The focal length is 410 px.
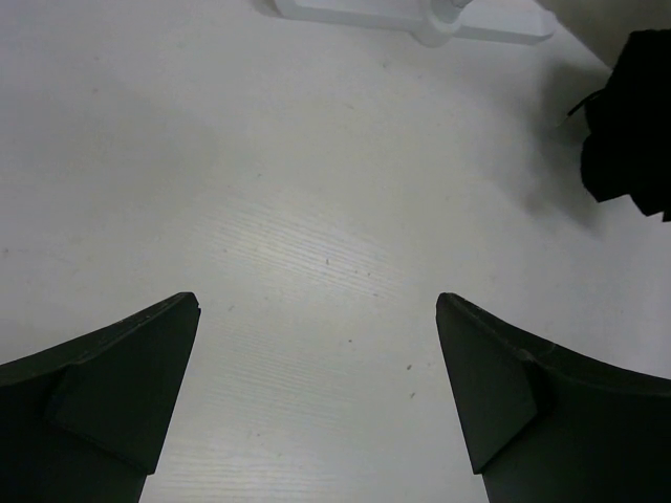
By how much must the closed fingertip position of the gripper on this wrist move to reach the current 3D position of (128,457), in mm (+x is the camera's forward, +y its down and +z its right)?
(-51, 33, -45)

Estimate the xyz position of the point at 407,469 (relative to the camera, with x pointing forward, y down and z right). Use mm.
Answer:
(381, 199, 65)

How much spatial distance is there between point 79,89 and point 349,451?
1.154ft

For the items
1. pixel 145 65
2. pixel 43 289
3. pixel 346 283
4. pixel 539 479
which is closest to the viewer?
pixel 539 479

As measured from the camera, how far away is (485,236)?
0.451m

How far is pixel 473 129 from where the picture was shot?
455 millimetres

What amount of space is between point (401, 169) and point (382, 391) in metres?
0.213

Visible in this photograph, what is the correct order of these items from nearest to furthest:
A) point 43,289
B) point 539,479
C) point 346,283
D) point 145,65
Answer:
point 539,479, point 43,289, point 145,65, point 346,283

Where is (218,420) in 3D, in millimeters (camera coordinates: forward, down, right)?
(309, 124, -91)

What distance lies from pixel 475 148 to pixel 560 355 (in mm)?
407

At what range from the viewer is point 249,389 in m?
0.321

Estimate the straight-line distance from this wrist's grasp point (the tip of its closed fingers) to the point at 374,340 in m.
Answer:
0.238

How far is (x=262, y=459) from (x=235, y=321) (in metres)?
0.111

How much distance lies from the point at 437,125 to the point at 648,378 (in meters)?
0.393

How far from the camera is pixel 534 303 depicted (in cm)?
47.9

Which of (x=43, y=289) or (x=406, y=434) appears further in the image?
(x=406, y=434)

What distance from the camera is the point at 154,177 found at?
11.85 inches

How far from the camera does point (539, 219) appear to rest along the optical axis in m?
0.495

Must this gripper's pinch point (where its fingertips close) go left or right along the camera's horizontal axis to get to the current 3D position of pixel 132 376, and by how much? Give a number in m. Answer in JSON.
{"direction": "left", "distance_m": 0.045}

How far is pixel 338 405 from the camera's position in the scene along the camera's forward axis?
354 mm

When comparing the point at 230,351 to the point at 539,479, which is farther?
the point at 230,351

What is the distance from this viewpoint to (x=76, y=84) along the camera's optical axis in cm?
28.2

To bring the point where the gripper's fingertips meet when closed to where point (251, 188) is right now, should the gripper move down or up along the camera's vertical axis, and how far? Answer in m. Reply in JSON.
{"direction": "up", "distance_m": 0.073}

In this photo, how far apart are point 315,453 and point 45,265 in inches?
9.69

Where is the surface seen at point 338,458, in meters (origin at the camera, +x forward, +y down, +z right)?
(0.350, 0.173, 0.000)

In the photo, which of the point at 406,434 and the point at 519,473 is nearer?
the point at 519,473

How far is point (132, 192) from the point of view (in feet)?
0.964
